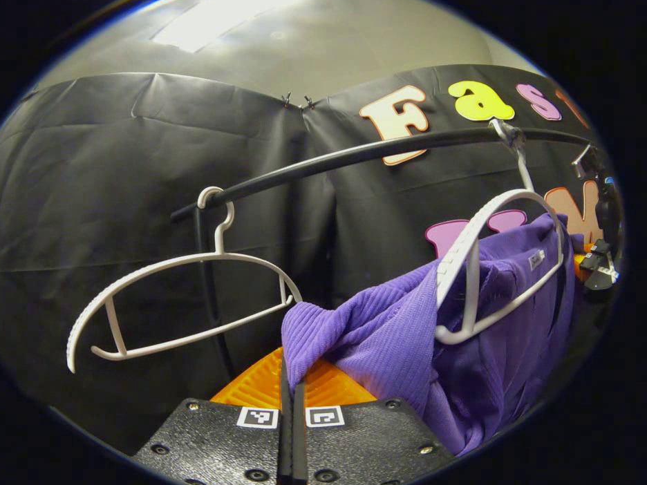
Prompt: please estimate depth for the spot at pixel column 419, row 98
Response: Approximately 56.9 cm.

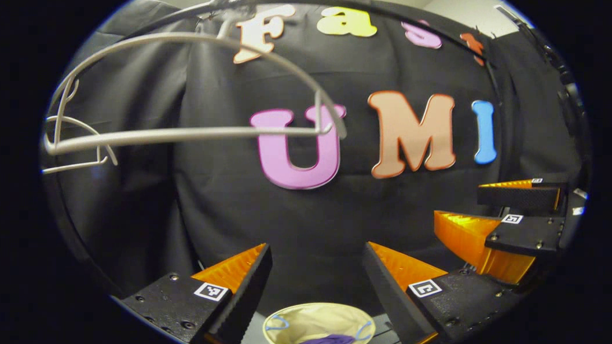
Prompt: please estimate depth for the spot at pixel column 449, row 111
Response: Approximately 45.0 cm.

